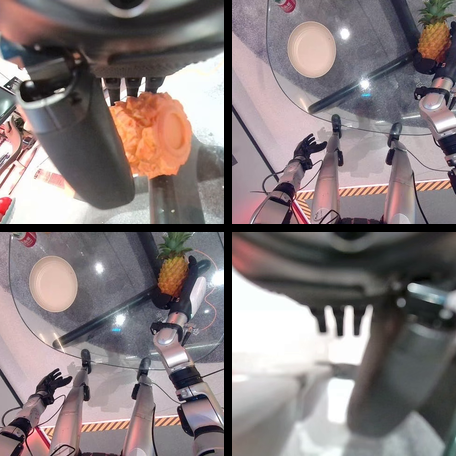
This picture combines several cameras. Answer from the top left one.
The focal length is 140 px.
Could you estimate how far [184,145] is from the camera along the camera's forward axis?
10.6cm

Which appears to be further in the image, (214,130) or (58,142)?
(214,130)

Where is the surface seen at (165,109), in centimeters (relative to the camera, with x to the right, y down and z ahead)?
(3.9, -0.2, 10.2)

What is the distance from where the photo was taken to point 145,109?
9.9 centimetres

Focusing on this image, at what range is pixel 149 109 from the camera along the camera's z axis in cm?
9.8

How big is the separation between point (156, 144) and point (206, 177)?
0.229 feet

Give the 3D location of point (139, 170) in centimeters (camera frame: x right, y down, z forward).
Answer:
(1.9, 4.0, 9.5)

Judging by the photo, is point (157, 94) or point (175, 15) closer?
point (175, 15)

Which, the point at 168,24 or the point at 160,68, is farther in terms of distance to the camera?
the point at 160,68

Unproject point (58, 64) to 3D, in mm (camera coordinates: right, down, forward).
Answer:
(-18, -16, 47)

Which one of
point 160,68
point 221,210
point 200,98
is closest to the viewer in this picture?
point 160,68

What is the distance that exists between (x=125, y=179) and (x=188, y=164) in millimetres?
101

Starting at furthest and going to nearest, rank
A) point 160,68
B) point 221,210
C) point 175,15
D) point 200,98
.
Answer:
point 200,98 > point 221,210 > point 160,68 > point 175,15

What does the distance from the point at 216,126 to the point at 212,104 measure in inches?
1.12

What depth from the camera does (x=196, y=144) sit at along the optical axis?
0.142m

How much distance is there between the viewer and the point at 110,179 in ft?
0.205

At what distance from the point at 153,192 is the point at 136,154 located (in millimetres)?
41

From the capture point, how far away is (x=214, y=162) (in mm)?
120

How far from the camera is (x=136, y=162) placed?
9.5cm

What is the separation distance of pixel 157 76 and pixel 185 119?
56mm

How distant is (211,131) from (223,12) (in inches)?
4.93

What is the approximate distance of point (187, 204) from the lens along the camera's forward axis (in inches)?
4.68

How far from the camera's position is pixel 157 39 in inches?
1.82
